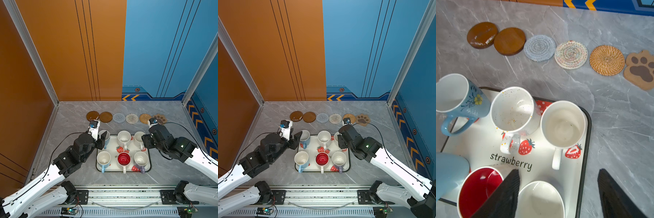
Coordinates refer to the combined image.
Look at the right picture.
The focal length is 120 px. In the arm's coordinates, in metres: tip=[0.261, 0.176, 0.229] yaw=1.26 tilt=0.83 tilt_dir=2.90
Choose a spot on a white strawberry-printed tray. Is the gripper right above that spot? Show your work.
White strawberry-printed tray: pixel (480, 143)
Going straight down, the gripper lands at: (565, 161)
Gap right in the picture ~ -0.221 m
Gap up in the picture ~ 0.043 m
Picture right, in the arm's axes = (cos(yaw), sin(yaw)) = (cos(1.26), sin(1.26)) = (0.306, 0.952)
Picture up, in the arm's axes = (-sin(yaw), cos(yaw)) = (-0.952, 0.306)
Move = gap right * picture right + gap up * picture up = -0.221 * (0.306, 0.952) + 0.043 * (-0.952, 0.306) = (-0.109, -0.197) m
Target = tip + move = (0.261, 0.176) + (-0.109, -0.197) = (0.152, -0.021) m
Length of the move = sqrt((-0.109)**2 + (-0.197)**2) = 0.225 m
Lined up (within 0.02 m)? 0.225 >= 0.02, so no
